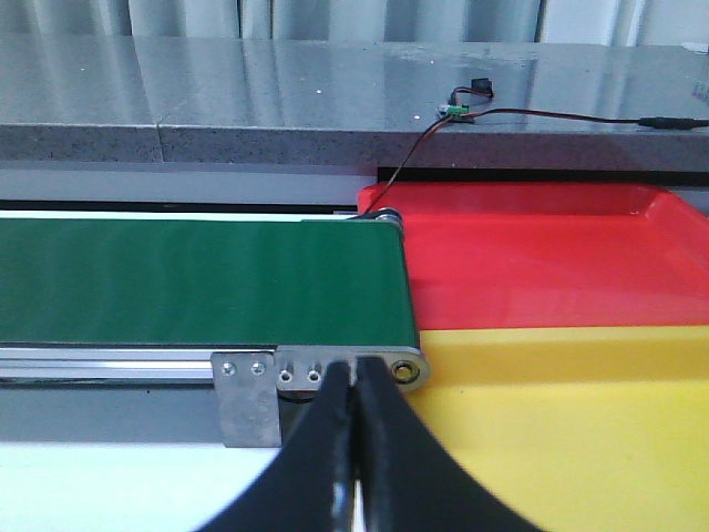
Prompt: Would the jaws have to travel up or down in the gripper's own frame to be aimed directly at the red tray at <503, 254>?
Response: down

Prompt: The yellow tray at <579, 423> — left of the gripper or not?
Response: no

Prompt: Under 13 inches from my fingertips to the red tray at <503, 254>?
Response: no

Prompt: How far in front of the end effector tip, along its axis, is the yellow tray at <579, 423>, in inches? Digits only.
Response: 7.0

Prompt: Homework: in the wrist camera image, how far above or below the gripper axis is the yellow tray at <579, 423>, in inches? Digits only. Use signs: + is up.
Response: -5.6

